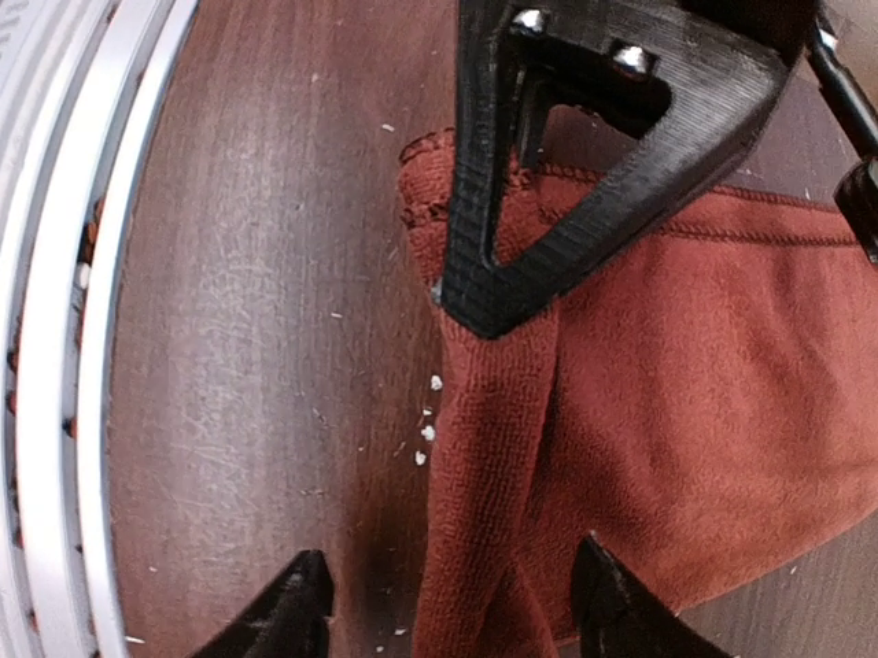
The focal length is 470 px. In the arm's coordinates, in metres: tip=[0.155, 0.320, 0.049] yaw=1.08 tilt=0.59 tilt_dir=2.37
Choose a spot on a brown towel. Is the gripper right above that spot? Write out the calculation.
Brown towel: at (681, 411)
Going straight down, the gripper lands at: (451, 570)
Error right in the image ≈ 0.086 m
Error up in the image ≈ 0.031 m
Image right, in the arm's axes = (cos(yaw), sin(yaw)) = (cos(1.08), sin(1.08)) = (0.471, 0.882)
Image up, in the arm's axes = (-sin(yaw), cos(yaw)) = (-0.882, 0.471)
Move = error right × image right + error up × image up = 0.086 × (0.471, 0.882) + 0.031 × (-0.882, 0.471) = (0.013, 0.090) m
Goal = tip + move = (0.155, 0.320) + (0.013, 0.090) = (0.168, 0.410) m
Distance to move = √(0.013² + 0.090²) = 0.091 m
Lined up (within 0.02 m)? 0.091 ≥ 0.02, so no
